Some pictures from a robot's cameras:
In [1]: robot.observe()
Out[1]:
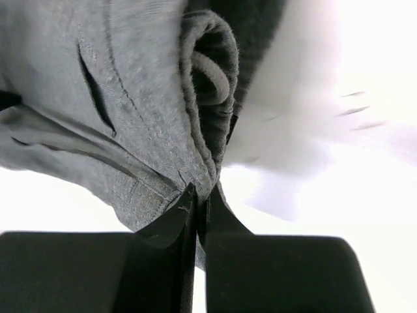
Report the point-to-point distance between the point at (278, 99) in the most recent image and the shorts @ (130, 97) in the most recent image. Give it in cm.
The distance separating the point at (278, 99) in the most recent image and the shorts @ (130, 97) in the most recent image is roughly 10.4 cm.
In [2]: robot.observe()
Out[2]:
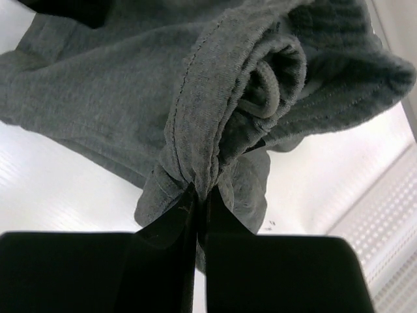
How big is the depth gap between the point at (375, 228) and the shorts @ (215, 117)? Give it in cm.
The additional distance from the camera to the point at (375, 228), beyond the shorts @ (215, 117), is 23.6 cm.
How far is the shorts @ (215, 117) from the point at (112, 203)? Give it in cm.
The direct distance between the shorts @ (215, 117) and the point at (112, 203) works out to 21.7 cm.
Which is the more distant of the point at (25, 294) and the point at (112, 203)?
Between the point at (112, 203) and the point at (25, 294), the one that lies farther from the camera is the point at (112, 203).
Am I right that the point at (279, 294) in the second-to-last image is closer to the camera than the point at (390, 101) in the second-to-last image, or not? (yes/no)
Yes.
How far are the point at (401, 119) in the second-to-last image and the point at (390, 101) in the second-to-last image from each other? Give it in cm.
The real-world distance between the point at (401, 119) in the second-to-last image and the point at (390, 101) in the second-to-last image is approximately 1.4 cm.
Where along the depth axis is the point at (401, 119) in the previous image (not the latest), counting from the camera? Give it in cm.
The distance between the lens and the point at (401, 119) in the previous image (not the latest) is 16.2 cm.
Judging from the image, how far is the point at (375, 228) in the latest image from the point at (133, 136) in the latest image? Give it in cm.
The distance separating the point at (375, 228) in the latest image and the point at (133, 136) in the latest image is roughly 34.0 cm.
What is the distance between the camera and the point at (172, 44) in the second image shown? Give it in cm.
By my estimate, the point at (172, 44) in the second image shown is 25.3 cm from the camera.
